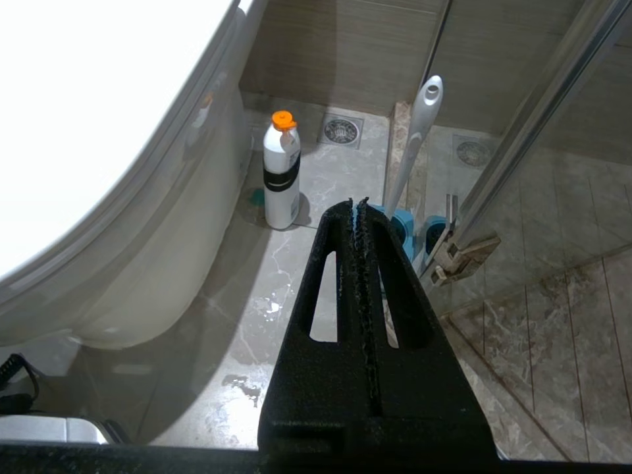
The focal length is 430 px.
Prompt: Guess how far the surface at (185, 280) is from the lens.
Response: 27.0 in

Prompt: What's the as-the-crow-flies distance from the orange cap at pixel (283, 120) to the surface at (271, 342)?
Response: 13.7 in

Prompt: Say whether the orange cap at pixel (283, 120) is located less than 31 in from the camera that shot this. Yes or no?
Response: yes

Prompt: Between the surface at (511, 291) and the surface at (290, 123), which is at greater depth?
Response: the surface at (511, 291)

Prompt: What is the depth value of the surface at (271, 342)?
Response: 27.1 in

Prompt: What's the distance to the surface at (571, 366) from the camera position?
Response: 26.0 in

